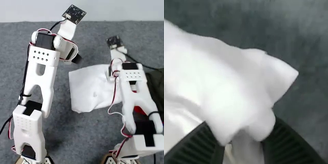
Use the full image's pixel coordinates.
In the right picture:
Looking through the camera, the spot at (178, 46) is about 0.137 meters away.
Looking through the camera, the spot at (188, 115) is about 0.144 meters away.
Seen from the camera, the spot at (246, 158) lies at a depth of 0.126 meters.
The spot at (216, 148) sits 0.102 meters from the camera.
In this image, the depth of the spot at (186, 43) is roughly 0.135 meters.
